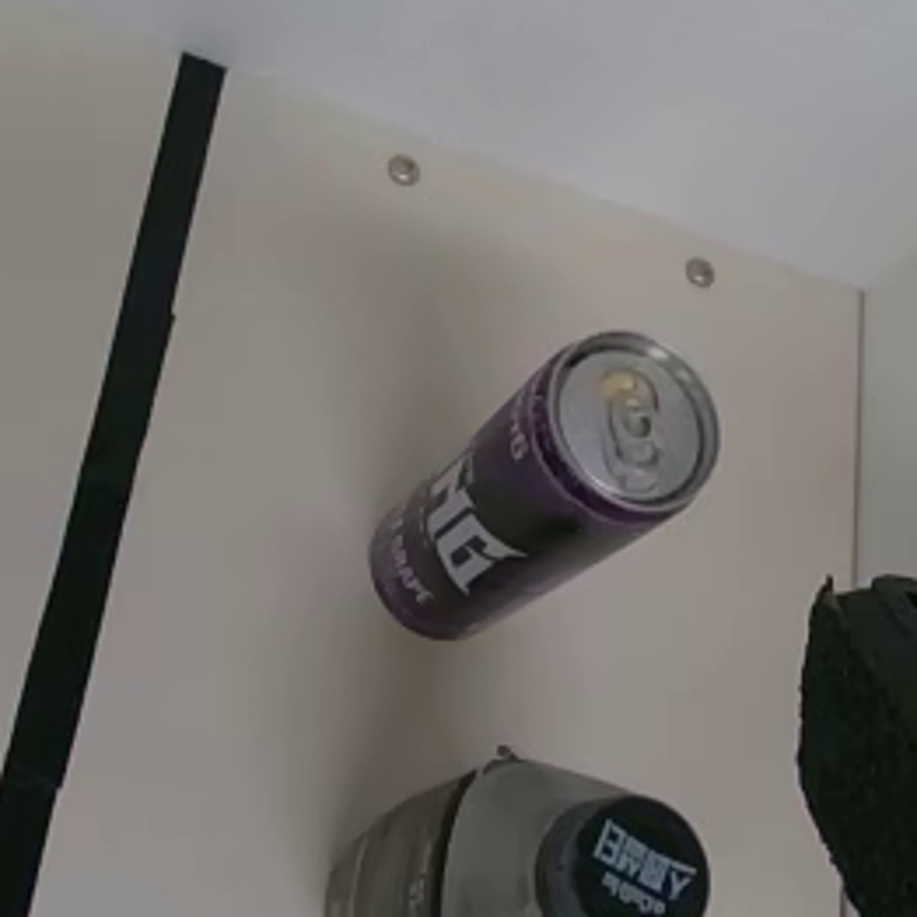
Q1. Ignore everything else; how wide is the purple can? In inches, please. Digits only.
A1. 2.0

Q2. How far does the black-capped bottle at pixel <526, 887> sit from the purple can at pixel <596, 449>? In inches, please. Digits only.
A2. 4.7

Q3. How far is the purple can from me, looking through this camera? In inches, please. Digits only.
A3. 14.9

